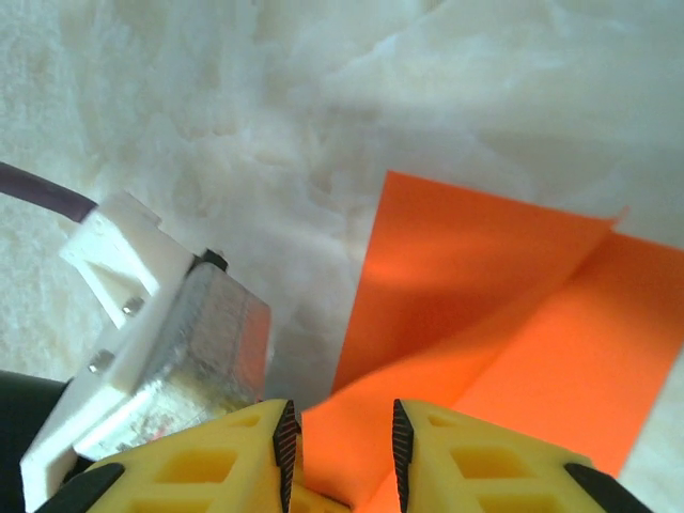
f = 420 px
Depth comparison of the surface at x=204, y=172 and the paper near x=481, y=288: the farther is the surface at x=204, y=172.
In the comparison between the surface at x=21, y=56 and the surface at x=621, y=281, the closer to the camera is the surface at x=621, y=281.
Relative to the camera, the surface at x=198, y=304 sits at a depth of 10.4cm.
